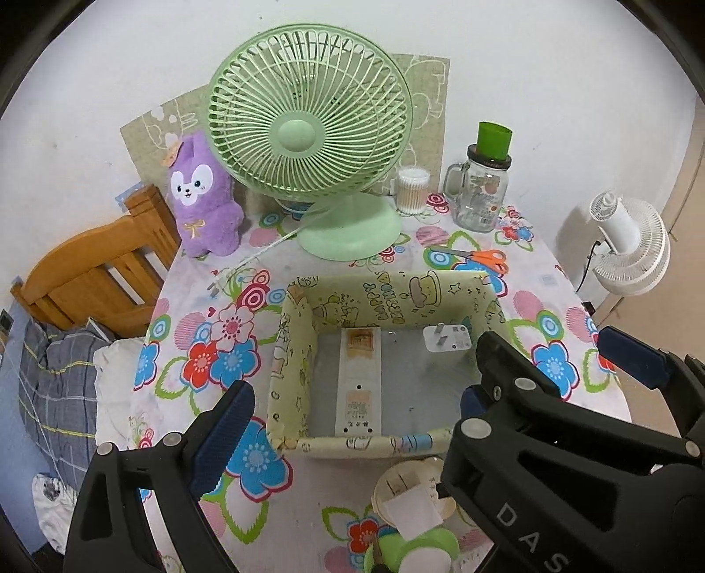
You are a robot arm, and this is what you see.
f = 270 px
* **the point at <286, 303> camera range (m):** 0.238
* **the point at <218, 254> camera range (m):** 0.434
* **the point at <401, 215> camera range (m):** 0.463
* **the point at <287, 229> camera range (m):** 0.461
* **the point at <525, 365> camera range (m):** 0.075
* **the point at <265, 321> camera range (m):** 0.349
